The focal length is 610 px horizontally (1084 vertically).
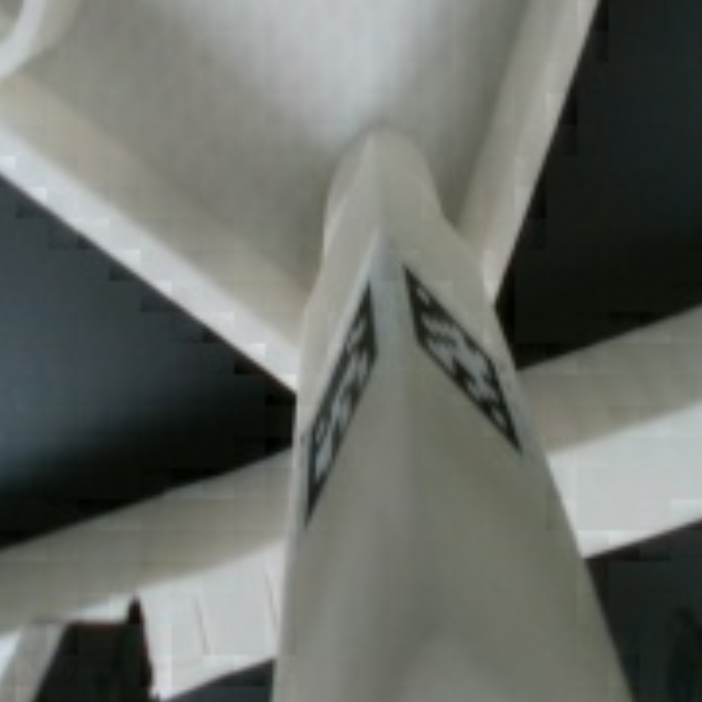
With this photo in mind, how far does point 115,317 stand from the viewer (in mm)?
184

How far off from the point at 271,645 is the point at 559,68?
116mm

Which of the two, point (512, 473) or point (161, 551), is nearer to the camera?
point (512, 473)

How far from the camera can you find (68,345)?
0.611 feet

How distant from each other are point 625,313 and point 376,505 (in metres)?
0.143

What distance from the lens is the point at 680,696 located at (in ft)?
0.268

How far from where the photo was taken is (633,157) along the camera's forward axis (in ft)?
0.578

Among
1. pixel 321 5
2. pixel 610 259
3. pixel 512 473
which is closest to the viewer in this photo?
pixel 512 473

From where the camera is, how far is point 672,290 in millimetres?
185

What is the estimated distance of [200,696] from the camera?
21.7cm

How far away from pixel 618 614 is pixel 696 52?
107mm

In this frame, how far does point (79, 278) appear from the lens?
0.181 m

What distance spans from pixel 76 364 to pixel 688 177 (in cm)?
18.4

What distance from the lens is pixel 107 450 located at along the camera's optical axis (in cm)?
19.4

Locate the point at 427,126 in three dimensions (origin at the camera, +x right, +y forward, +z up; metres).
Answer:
(0.021, 0.170, 0.035)

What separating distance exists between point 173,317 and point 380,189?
3.29 inches

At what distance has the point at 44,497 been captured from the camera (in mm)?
198

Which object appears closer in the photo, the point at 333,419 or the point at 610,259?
the point at 333,419

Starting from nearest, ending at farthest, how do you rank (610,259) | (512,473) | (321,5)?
(512,473) < (321,5) < (610,259)

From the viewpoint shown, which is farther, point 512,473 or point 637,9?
point 637,9

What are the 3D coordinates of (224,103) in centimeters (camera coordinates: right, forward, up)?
(-3.4, 16.7, 3.8)

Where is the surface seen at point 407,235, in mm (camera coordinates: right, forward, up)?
(11, 119, 13)

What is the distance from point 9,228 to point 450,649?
167 mm
